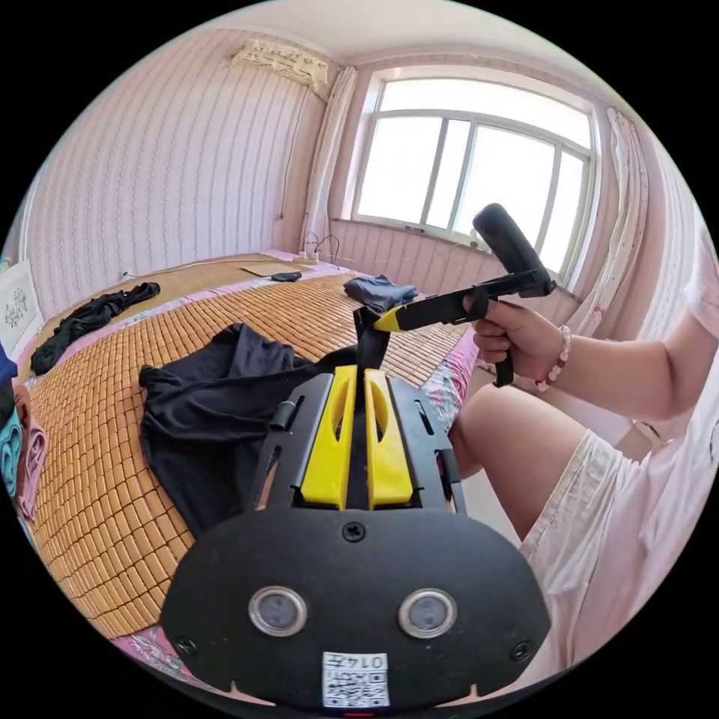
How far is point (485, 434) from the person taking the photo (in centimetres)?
36.5

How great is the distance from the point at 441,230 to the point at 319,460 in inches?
75.98

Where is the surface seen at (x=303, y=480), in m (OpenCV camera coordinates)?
(-0.020, 0.039, 0.063)

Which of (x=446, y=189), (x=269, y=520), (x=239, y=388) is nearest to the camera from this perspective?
(x=269, y=520)

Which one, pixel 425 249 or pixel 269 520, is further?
pixel 425 249

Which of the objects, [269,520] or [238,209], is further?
[238,209]

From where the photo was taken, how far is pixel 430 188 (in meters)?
1.38

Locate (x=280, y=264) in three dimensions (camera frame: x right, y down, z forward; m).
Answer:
(-0.588, -0.710, 1.311)

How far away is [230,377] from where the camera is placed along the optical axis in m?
0.36

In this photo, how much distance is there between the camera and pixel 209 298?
70.8cm

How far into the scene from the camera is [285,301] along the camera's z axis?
0.78 metres

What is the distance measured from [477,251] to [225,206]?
207.7cm

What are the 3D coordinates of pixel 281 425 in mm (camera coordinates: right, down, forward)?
(-33, 24, 79)

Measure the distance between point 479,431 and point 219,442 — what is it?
1.537 feet

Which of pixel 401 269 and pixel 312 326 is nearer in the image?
pixel 312 326

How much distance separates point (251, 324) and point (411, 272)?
1.48 meters

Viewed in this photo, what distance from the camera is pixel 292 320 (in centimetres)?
65.2

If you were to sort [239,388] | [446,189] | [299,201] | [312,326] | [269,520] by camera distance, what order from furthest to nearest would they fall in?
[299,201], [446,189], [312,326], [239,388], [269,520]

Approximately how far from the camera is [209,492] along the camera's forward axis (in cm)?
20.4

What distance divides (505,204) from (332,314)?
1668 mm

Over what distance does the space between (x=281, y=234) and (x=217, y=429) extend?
7.186 ft

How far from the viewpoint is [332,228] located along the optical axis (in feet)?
6.29

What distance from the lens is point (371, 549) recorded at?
41 mm
